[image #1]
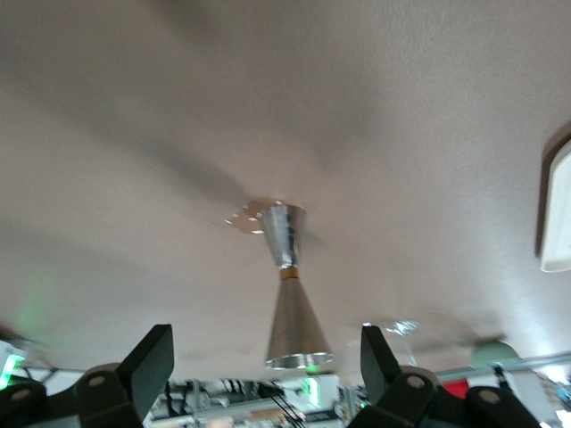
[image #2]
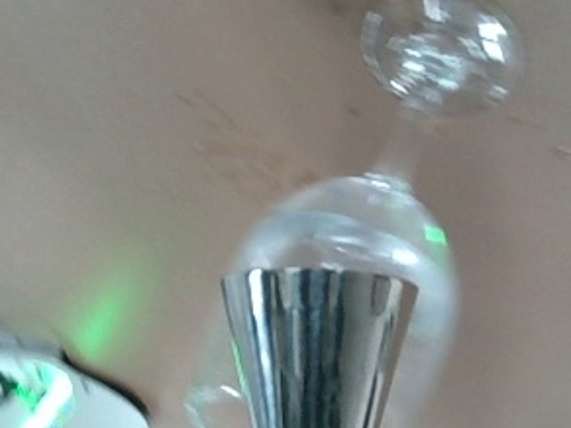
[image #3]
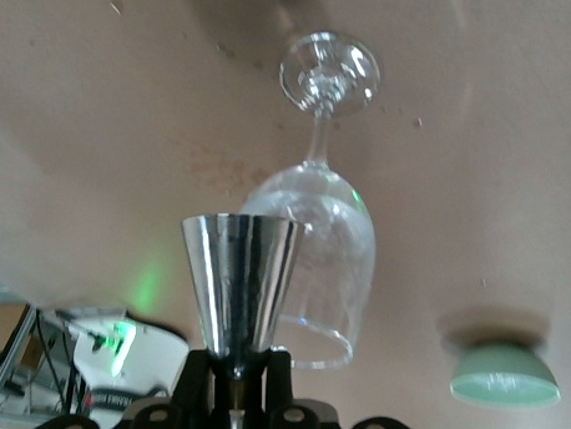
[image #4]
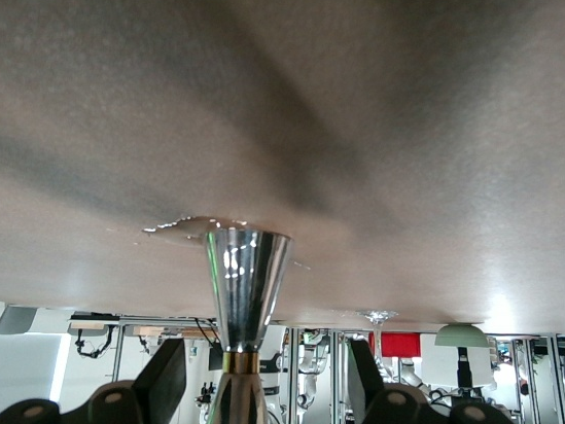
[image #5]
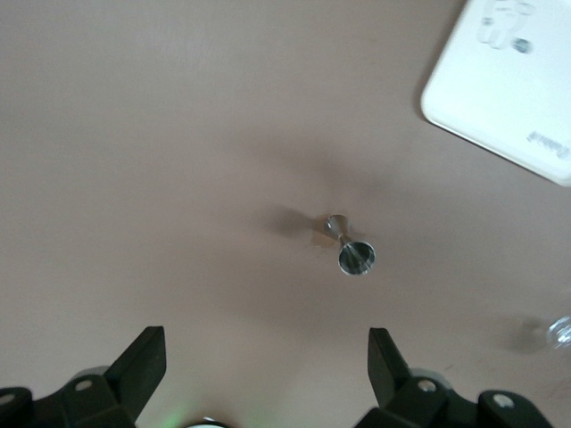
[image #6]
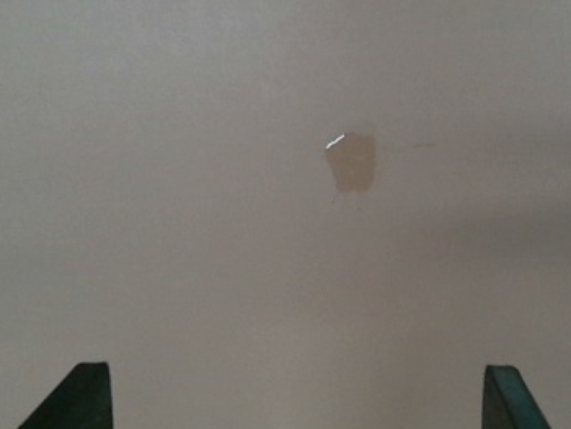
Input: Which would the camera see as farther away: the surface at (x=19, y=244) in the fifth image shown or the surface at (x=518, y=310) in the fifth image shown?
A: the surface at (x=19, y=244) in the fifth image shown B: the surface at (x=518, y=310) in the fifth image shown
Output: B
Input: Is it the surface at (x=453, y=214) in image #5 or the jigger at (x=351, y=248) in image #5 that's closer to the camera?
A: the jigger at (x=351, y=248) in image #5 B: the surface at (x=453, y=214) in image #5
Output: A
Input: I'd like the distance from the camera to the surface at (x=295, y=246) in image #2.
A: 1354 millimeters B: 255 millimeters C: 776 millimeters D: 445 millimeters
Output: B
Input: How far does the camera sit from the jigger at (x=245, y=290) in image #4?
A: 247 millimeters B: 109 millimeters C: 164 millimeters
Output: C
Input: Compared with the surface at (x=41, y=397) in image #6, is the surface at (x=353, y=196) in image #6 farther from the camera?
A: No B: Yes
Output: A
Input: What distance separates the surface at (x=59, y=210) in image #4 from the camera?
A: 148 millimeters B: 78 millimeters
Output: A
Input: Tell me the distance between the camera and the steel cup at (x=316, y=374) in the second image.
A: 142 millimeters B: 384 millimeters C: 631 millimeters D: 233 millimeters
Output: A
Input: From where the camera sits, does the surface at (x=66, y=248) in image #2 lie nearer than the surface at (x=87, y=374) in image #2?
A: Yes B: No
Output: A
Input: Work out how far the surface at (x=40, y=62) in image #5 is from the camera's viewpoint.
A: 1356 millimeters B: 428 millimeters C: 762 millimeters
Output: B
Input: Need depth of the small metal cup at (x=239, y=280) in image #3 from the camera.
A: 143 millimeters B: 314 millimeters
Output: A
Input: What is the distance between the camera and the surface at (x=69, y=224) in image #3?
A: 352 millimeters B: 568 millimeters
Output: B
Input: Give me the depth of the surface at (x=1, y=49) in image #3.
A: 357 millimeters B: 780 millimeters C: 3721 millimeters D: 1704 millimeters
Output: A
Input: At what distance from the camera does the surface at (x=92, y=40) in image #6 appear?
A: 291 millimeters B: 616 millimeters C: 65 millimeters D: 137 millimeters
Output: B
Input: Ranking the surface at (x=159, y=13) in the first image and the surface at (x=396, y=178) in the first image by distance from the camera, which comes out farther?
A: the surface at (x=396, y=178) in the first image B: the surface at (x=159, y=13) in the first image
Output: A
